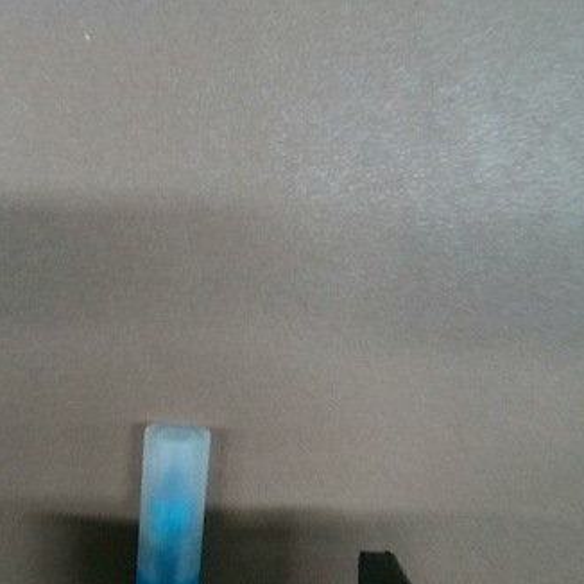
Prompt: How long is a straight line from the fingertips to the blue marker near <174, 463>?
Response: approx 1.0 in

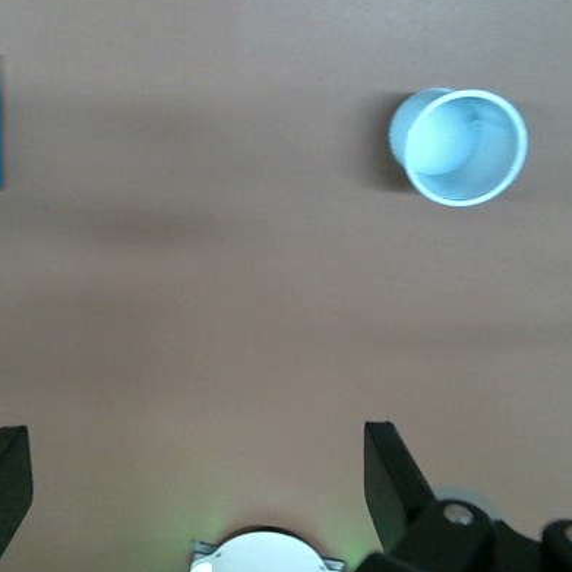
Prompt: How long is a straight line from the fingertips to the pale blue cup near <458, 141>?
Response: approx 17.1 in

